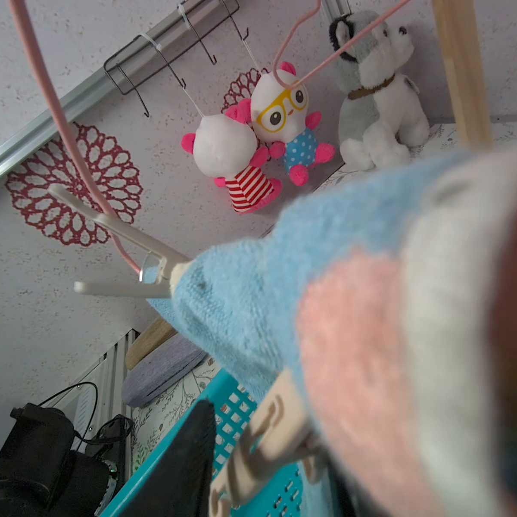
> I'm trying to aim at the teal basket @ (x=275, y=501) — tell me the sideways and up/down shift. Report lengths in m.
right: 0.006 meters, then down: 0.218 meters
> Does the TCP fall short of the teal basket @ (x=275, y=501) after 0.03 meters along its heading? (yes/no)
yes
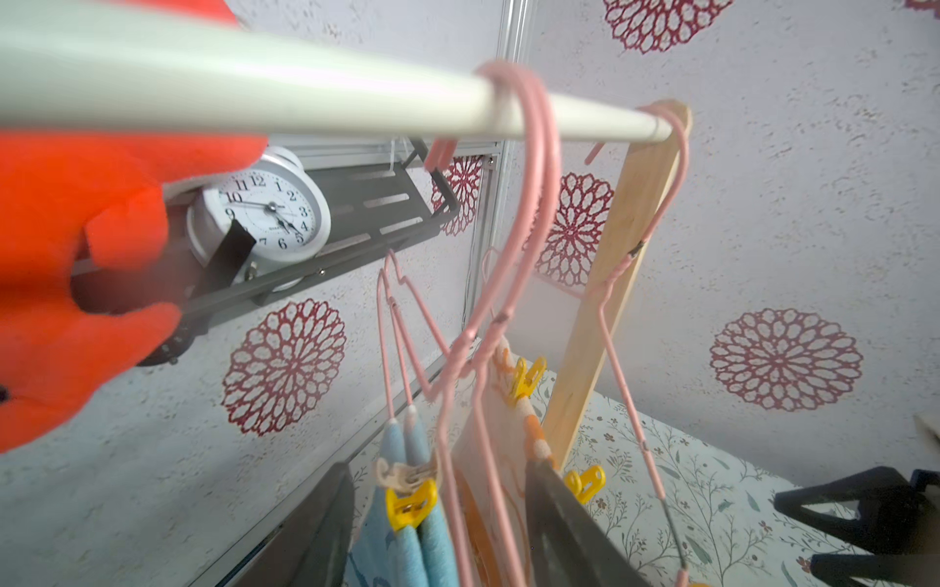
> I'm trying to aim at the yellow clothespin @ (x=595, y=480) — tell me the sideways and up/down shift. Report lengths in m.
right: 0.100 meters, then down: 0.118 meters
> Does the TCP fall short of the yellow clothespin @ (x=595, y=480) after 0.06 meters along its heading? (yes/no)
yes
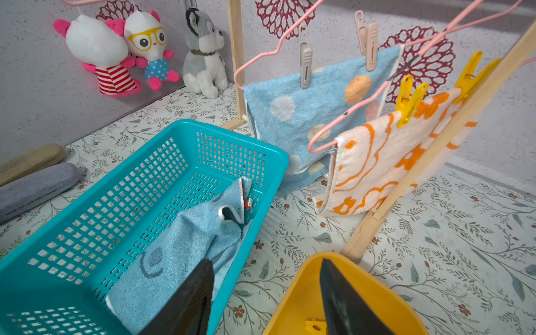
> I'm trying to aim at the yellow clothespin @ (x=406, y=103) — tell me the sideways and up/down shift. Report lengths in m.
right: 0.161 meters, then up: 0.049 meters
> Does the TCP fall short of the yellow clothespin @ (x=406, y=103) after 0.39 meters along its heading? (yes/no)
no
